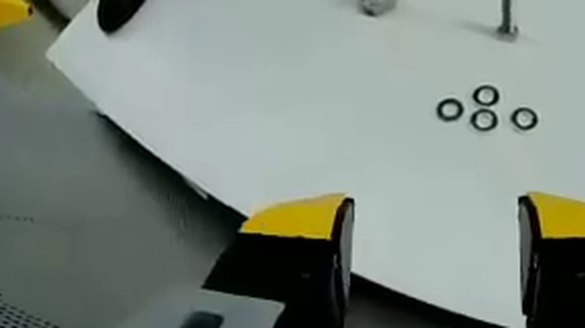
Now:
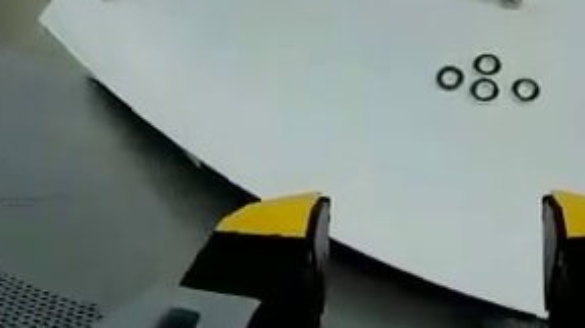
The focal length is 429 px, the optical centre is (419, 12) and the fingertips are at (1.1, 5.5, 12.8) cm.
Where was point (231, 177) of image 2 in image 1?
[237, 208]
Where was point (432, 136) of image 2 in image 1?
[433, 167]
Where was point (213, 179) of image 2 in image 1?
[221, 210]
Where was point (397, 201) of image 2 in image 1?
[403, 230]
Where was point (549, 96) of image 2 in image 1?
[547, 123]
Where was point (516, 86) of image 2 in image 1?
[515, 116]
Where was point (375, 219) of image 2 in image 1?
[382, 248]
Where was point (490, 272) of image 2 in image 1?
[492, 295]
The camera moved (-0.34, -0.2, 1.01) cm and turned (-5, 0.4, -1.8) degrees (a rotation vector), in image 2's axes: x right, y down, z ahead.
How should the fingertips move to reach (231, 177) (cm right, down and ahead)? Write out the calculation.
In image 1: (237, 208)
Lens distortion: too large to triangulate
Depth by eye ≈ 25.8 cm
Right of the camera ≈ -12.9 cm
Down from the camera ≈ 11.3 cm
Offset = (right, down, depth) - fingertips = (-12.9, 11.3, 25.8) - (1.1, 5.5, 12.8) = (-14.0, 5.8, 13.0) cm
Between the fingers? no
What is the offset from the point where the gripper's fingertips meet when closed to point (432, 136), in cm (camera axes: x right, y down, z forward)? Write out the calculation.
In image 1: (433, 167)
Lens distortion: too large to triangulate
Depth by eye ≈ 26.6 cm
Right of the camera ≈ 0.8 cm
Down from the camera ≈ 7.9 cm
Offset = (right, down, depth) - fingertips = (0.8, 7.9, 26.6) - (1.1, 5.5, 12.8) = (-0.3, 2.4, 13.8) cm
Between the fingers? no
